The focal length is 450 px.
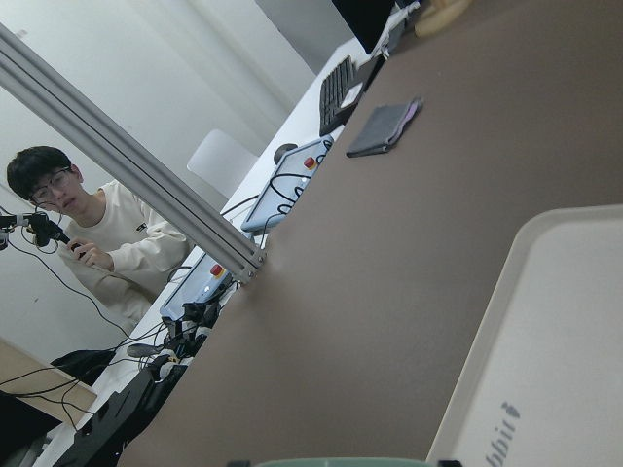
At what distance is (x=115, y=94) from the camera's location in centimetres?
252.6

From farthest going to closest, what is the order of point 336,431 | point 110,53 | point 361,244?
point 110,53
point 361,244
point 336,431

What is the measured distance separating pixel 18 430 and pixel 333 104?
1411 millimetres

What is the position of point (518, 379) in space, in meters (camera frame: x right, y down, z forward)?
(0.166, 0.116, 0.363)

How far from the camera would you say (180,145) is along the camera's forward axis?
2739mm

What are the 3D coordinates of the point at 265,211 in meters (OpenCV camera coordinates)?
(-0.122, -0.065, 1.187)

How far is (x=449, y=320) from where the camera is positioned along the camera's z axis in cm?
45.3

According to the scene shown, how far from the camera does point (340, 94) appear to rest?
1.385 meters

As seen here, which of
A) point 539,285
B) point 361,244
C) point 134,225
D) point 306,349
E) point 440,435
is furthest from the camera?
point 134,225

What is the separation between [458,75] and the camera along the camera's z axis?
2.584 feet

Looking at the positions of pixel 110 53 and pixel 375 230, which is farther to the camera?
pixel 110 53

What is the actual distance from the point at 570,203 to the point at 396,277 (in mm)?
201

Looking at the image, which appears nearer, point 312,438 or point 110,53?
point 312,438

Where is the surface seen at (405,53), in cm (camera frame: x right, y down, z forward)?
(21.1, -41.1, 102.1)

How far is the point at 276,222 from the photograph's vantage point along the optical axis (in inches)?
42.26

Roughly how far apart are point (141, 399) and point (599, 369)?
669 millimetres

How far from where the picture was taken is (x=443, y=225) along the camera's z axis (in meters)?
0.553

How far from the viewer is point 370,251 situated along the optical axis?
0.620 meters

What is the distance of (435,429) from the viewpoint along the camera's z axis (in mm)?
386

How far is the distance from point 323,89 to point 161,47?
1.571 meters

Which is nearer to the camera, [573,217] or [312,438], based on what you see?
[573,217]

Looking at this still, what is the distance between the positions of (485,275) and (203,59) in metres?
2.658

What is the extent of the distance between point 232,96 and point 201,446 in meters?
2.595
